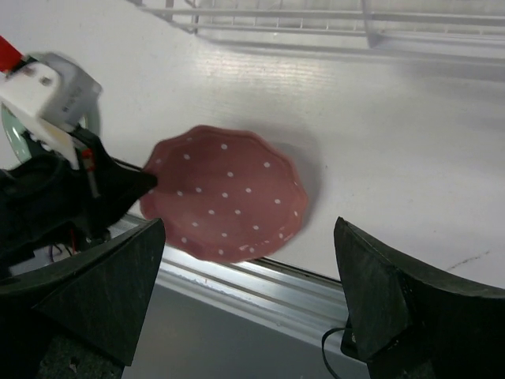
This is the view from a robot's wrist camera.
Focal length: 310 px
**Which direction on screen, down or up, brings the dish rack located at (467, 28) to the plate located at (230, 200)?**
down

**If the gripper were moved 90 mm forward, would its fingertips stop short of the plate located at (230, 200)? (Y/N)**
Y

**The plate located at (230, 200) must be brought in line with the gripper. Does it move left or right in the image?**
right

